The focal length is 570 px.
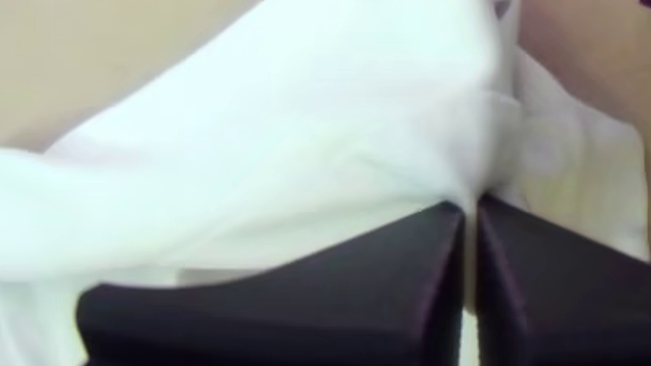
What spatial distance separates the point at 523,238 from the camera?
7.5cm

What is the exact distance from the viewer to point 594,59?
0.145 meters

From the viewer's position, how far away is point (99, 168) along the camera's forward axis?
0.240 meters

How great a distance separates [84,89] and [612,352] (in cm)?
30.8

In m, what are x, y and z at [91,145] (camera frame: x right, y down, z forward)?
(-0.112, -0.012, 0.252)

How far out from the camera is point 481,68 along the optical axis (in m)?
0.120

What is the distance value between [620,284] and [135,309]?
47 millimetres

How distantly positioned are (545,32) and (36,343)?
340mm

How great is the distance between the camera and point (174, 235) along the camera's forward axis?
21.3cm

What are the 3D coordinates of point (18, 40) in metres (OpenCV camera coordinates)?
(-0.229, -0.086, 0.359)

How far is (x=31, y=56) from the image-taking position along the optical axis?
1.121ft

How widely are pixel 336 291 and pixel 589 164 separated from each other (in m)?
0.099

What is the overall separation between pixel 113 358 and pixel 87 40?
289 millimetres

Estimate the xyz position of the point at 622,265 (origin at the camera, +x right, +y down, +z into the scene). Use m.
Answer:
(0.034, 0.011, 0.059)

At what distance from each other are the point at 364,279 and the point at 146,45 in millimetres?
231

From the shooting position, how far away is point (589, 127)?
0.135 m

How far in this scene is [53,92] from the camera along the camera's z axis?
1.042 ft

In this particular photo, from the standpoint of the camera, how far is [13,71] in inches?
14.12
